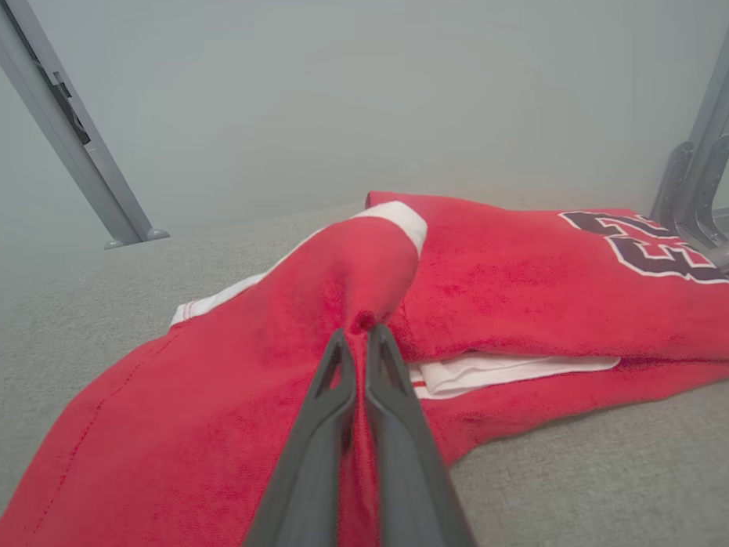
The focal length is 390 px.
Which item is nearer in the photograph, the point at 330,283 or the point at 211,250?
the point at 330,283

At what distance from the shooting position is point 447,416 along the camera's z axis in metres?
0.162

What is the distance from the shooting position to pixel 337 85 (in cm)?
58.2

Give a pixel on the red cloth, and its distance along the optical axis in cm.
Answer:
(519, 280), 21.8 cm

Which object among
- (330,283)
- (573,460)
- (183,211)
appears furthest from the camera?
(183,211)

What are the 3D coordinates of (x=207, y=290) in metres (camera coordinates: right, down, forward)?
(-0.122, 0.013, 0.293)

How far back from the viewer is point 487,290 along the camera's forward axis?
21.5 centimetres

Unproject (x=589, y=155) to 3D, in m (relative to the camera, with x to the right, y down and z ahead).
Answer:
(0.385, -0.202, 0.681)

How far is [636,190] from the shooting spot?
2.387 feet

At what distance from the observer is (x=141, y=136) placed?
59.6cm

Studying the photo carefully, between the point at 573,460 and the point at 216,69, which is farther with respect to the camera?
the point at 216,69

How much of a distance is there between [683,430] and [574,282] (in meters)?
0.084

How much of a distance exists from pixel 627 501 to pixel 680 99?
73.7cm

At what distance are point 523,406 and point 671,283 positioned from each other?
4.53 inches

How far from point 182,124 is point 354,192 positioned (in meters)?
0.286

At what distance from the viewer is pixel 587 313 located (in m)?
0.195

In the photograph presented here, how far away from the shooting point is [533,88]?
61.0 centimetres

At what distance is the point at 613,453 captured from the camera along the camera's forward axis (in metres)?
0.161
